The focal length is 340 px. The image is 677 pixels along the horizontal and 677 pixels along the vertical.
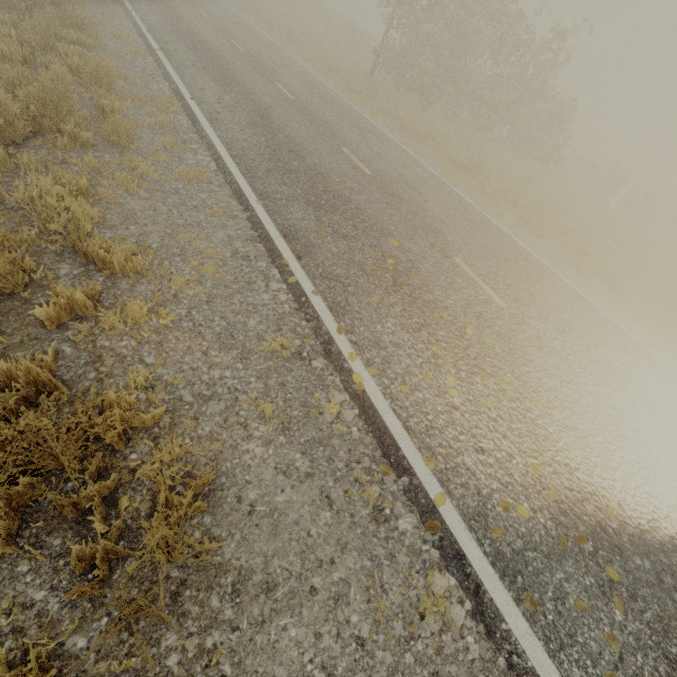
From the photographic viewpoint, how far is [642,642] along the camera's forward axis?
9.97 ft

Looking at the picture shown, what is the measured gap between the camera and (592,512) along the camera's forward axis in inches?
150

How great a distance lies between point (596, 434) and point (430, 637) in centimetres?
362

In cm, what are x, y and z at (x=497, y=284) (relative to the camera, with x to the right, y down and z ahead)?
(324, -111, 688)

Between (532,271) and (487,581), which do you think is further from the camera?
(532,271)

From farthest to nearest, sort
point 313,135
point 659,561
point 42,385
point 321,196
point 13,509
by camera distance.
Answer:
point 313,135 → point 321,196 → point 659,561 → point 42,385 → point 13,509

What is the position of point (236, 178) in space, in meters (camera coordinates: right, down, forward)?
(-1.98, -3.10, 6.55)

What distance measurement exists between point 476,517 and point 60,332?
4598mm

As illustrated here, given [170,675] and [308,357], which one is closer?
[170,675]

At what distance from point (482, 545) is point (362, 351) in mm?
2416

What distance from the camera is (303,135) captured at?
911 centimetres

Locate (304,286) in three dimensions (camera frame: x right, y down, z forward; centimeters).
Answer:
(-51, -77, 499)

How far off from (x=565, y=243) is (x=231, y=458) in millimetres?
12478

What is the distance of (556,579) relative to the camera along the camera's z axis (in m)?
3.20

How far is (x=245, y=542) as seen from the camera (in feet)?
9.05

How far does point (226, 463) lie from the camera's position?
3119 mm

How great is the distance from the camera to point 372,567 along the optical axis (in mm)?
2938

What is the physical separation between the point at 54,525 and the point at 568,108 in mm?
24833

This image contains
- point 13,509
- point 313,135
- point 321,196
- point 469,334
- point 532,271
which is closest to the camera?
point 13,509

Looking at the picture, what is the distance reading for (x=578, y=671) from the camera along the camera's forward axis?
2.76 m

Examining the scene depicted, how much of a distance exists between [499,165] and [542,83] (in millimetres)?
5715

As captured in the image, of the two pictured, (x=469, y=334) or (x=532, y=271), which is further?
(x=532, y=271)

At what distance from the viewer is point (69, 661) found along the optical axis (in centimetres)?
206
